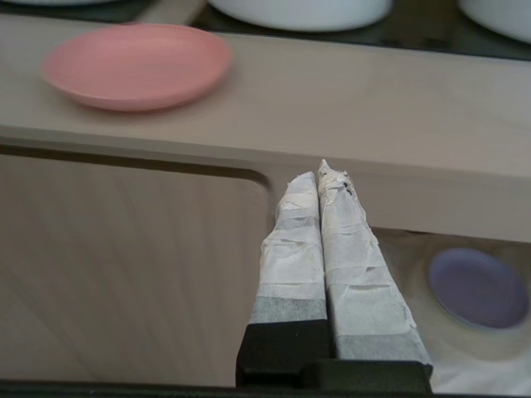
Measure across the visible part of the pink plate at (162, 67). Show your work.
True size ≈ 19.6 cm
Edge pixels: (45, 67), (229, 67)
Apparent size = 229 - 45 = 184 px
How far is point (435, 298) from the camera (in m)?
0.706
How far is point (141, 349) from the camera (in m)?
0.704
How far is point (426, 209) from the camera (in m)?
0.379
